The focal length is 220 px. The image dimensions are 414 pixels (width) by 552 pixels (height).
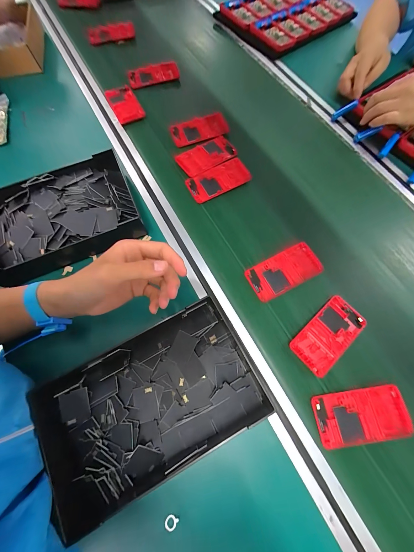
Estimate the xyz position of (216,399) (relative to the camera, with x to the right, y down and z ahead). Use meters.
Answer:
(0.012, 0.160, 0.285)

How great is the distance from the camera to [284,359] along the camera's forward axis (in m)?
0.337

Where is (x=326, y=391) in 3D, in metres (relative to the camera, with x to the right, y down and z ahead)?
(0.171, 0.165, 0.313)

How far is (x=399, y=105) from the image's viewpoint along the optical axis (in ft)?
1.378

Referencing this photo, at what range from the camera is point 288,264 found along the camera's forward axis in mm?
375

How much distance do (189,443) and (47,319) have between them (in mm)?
237

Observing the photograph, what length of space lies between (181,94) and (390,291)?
2.295 feet

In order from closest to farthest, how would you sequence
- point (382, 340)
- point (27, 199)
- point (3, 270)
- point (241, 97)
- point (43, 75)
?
point (3, 270)
point (27, 199)
point (382, 340)
point (43, 75)
point (241, 97)

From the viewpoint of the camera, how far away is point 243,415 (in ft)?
0.919

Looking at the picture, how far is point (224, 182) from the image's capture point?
43.3cm

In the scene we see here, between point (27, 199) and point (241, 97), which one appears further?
point (241, 97)

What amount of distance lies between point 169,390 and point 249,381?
10.8 centimetres

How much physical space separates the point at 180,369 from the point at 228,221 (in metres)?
0.299

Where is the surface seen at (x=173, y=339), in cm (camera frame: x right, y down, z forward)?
(-4.9, 9.1, 31.5)

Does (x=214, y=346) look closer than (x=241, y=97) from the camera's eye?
Yes

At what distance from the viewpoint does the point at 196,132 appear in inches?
19.26

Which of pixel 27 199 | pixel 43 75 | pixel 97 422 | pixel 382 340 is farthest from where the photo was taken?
pixel 43 75

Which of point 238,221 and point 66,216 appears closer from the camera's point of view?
point 66,216

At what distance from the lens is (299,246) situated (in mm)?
382

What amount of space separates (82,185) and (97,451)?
0.394m

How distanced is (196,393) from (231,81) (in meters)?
0.998

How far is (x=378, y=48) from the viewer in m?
0.503

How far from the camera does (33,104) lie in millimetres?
604
